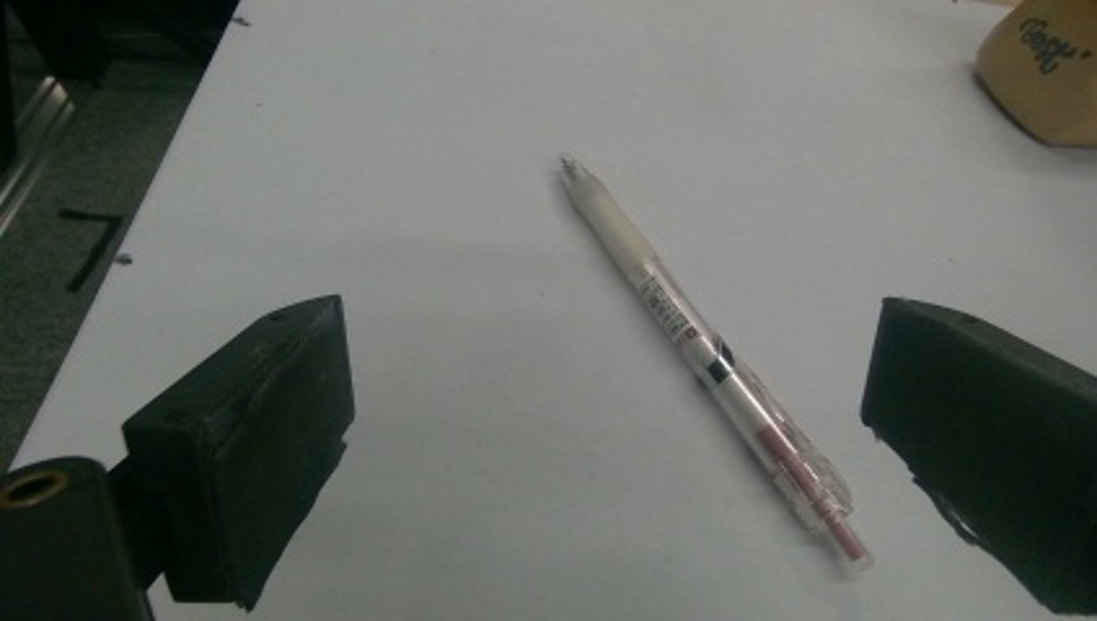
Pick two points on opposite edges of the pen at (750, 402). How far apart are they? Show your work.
Real size ≈ 14.9 cm
Edge pixels: (573, 158), (867, 564)
Size in the image = √((867 - 573)² + (564 - 158)²) = 501 px
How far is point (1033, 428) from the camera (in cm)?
6.6
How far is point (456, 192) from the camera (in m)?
0.193
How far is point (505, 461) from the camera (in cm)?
14.1
